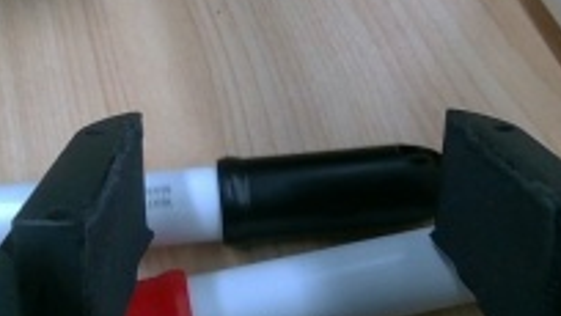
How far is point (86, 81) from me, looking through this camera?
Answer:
136 mm.
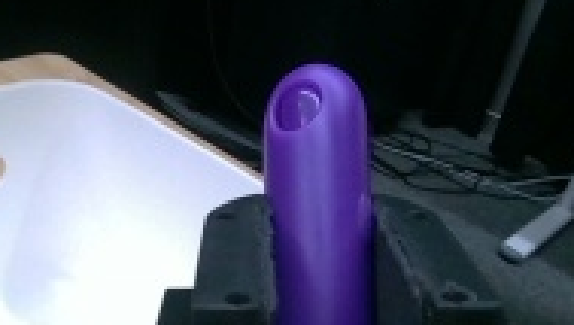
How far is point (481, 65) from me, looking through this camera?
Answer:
2180 mm.
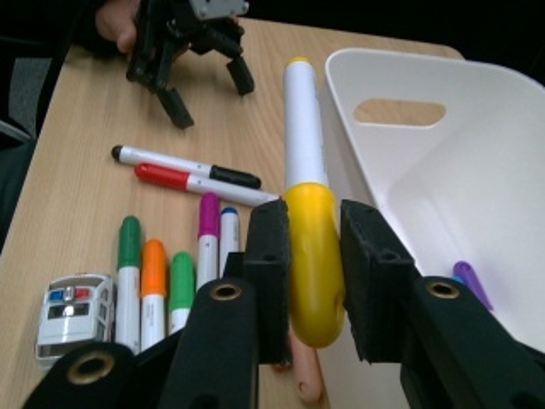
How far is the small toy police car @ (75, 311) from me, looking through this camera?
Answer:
215 mm.
